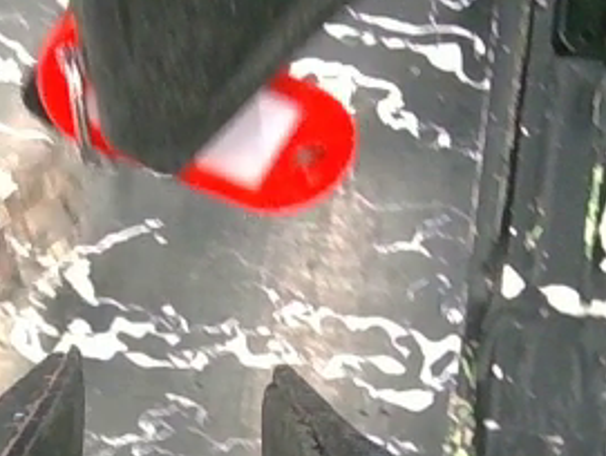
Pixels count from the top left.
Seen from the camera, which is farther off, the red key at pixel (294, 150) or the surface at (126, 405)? The surface at (126, 405).
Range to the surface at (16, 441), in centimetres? 10 cm.
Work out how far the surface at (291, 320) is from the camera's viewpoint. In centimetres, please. 43 cm.
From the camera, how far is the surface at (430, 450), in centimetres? 43 cm.
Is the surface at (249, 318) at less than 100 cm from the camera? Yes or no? Yes.
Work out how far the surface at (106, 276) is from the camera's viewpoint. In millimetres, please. 413 mm.
